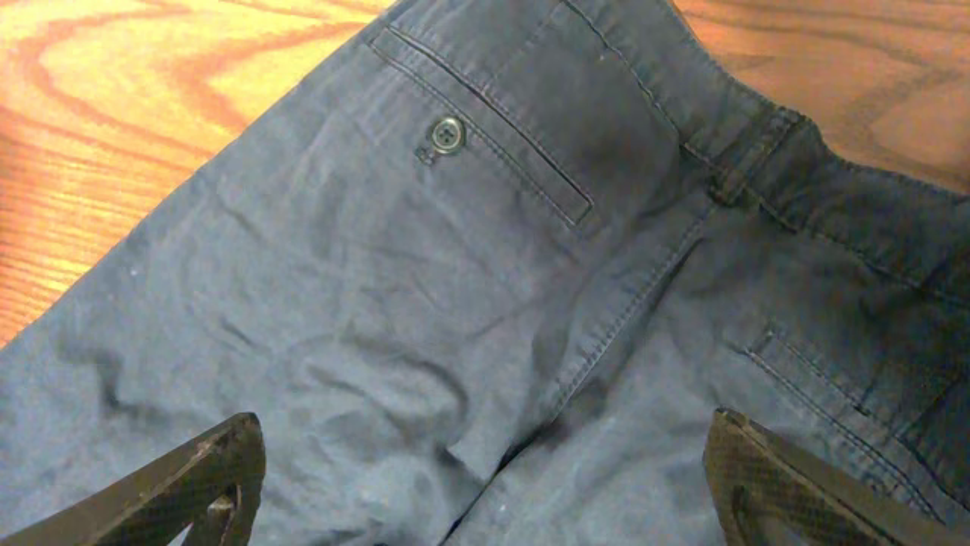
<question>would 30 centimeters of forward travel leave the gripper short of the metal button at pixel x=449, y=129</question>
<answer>no</answer>
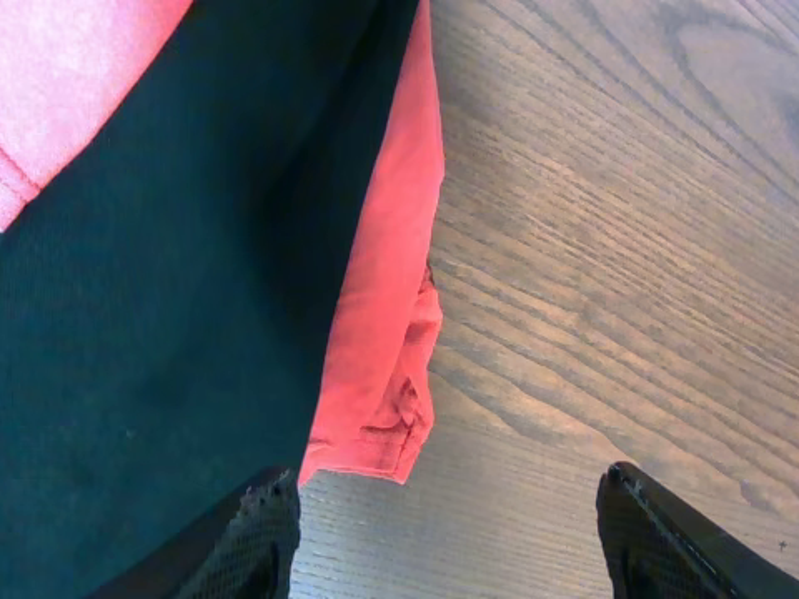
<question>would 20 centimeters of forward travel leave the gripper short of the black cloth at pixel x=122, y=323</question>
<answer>no</answer>
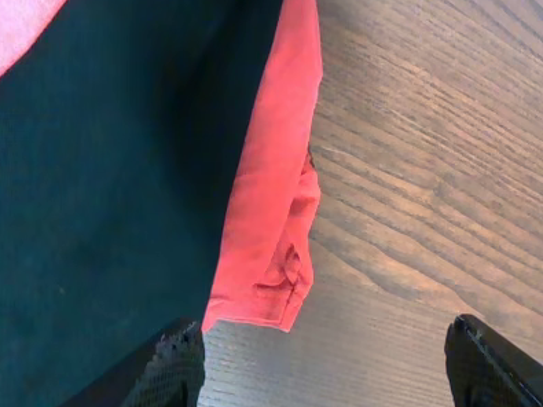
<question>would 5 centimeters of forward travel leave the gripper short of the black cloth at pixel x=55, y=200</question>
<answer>yes</answer>
